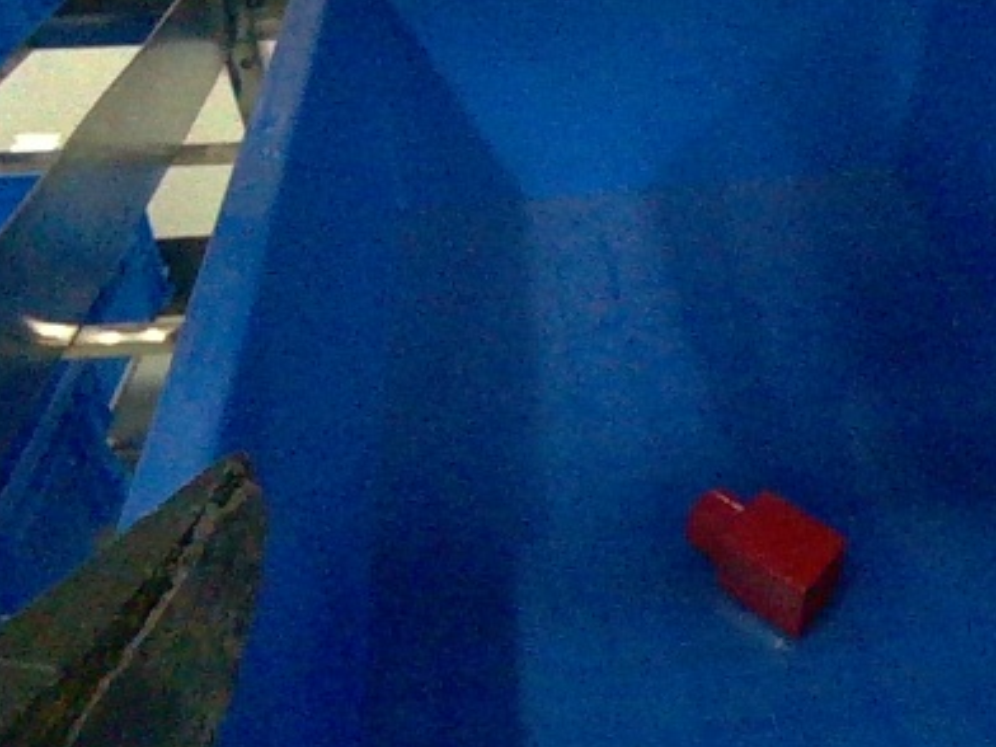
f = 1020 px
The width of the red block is 43 millimetres.
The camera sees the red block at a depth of 375 millimetres.
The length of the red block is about 60 millimetres.
